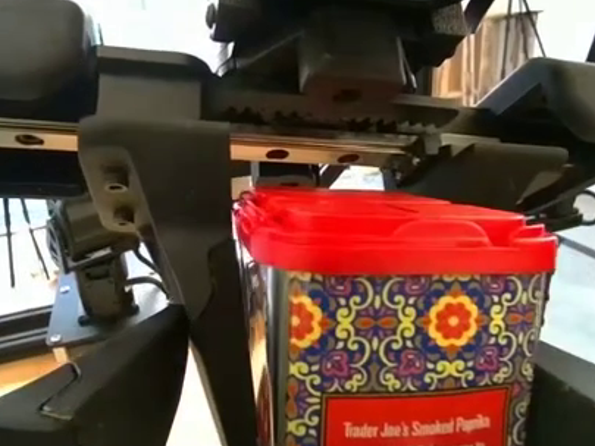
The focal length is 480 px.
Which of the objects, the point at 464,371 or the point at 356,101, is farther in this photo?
the point at 356,101

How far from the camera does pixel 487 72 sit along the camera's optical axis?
141.28 inches

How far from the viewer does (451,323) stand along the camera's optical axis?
6.8 centimetres

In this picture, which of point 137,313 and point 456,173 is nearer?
point 456,173

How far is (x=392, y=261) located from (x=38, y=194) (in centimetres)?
11.0

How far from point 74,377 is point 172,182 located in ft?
0.14

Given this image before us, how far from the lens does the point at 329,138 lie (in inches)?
5.04

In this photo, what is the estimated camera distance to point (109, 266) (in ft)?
1.58

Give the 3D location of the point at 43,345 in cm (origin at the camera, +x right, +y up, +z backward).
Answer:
(-26.6, -12.8, -47.7)

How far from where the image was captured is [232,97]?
0.373 feet

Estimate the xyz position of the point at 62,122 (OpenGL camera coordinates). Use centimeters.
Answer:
(-5.4, 2.3, -10.7)

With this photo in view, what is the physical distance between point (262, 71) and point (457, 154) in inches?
2.02

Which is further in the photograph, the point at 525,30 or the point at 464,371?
the point at 525,30

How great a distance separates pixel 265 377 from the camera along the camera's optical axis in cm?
7.5

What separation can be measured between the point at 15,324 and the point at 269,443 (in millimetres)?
538

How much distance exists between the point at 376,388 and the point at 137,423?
39mm

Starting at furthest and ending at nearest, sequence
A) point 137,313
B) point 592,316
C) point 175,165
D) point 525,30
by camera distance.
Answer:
point 525,30 → point 592,316 → point 137,313 → point 175,165

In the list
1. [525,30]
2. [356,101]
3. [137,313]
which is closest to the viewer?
[356,101]

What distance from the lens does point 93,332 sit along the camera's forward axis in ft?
1.56

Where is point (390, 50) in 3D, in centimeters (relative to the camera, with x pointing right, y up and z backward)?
(2.1, 3.9, -11.0)

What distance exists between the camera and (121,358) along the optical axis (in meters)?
0.07

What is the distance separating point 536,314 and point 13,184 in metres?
0.13

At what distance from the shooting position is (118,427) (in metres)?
0.07
